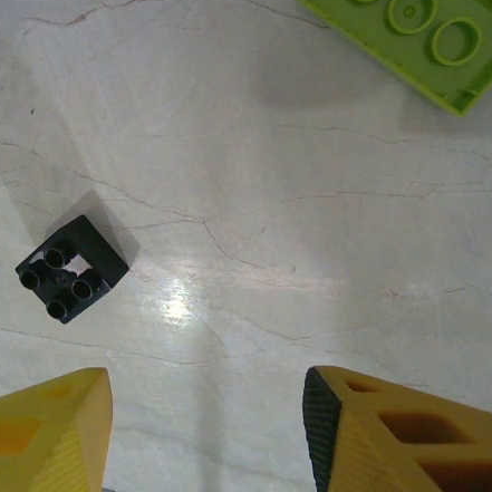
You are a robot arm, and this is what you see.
Prompt: Is the green brick at (421, 22) less than 70 millimeters away from the gripper tips or not? Answer in JSON.
Response: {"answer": false}

Prompt: Follow the gripper's pointing line: does it get within 30 millimeters of the black brick at (70, 270)? Answer in JSON.
Response: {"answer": false}

Prompt: how far forward must the claw go to be level with the black brick at (70, 270)
Use millimeters. Answer in JSON.
Response: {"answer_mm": 86}

